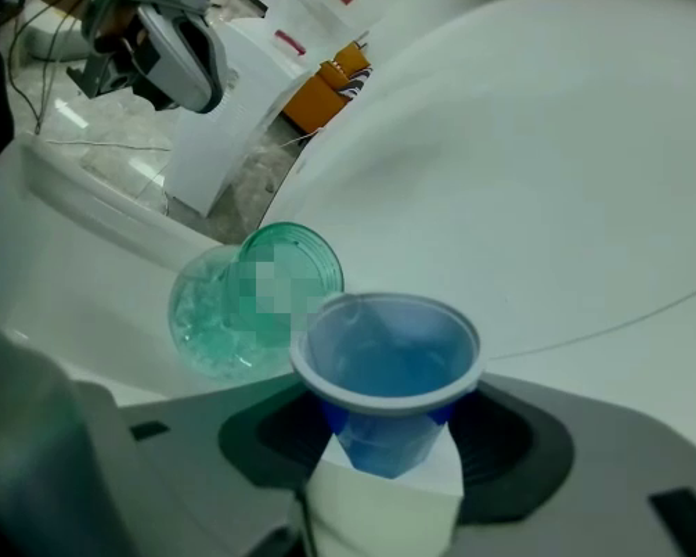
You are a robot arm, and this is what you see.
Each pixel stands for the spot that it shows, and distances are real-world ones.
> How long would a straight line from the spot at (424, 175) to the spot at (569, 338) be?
259 millimeters.
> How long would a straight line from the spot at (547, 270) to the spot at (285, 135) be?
1809 millimeters.
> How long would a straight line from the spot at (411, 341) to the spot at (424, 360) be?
12 millimeters.
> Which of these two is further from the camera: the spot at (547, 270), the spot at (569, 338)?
The spot at (547, 270).
